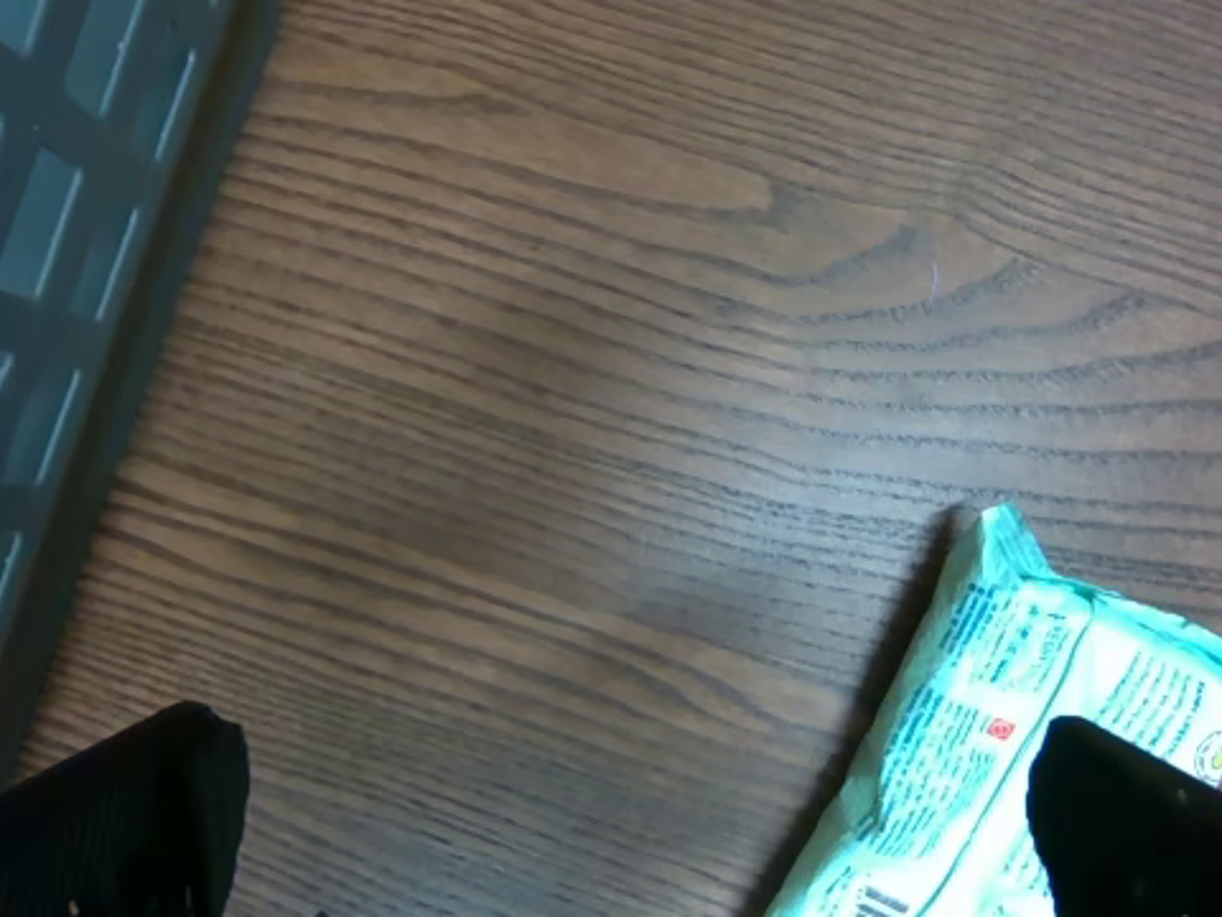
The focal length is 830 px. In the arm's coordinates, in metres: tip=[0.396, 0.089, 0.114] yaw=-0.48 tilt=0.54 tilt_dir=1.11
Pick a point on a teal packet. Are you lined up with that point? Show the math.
Teal packet: pixel (1037, 648)
Going straight down, the gripper lands at: (631, 631)
Gap right in the picture: about 0.091 m
Gap up in the picture: about 0.000 m
Picture right, in the arm's axes = (cos(yaw), sin(yaw)) = (cos(-0.48), sin(-0.48)) = (0.887, -0.462)
Picture up, in the arm's axes = (-sin(yaw), cos(yaw)) = (0.462, 0.887)
Move = gap right * picture right + gap up * picture up = 0.091 * (0.887, -0.462) + 0.000 * (0.462, 0.887) = (0.081, -0.042) m
Target = tip + move = (0.396, 0.089) + (0.081, -0.042) = (0.477, 0.047) m
Distance to move = sqrt(0.081^2 + (-0.042)^2) = 0.091 m
Lined up (within 0.02 m)? 0.091 >= 0.02, so no
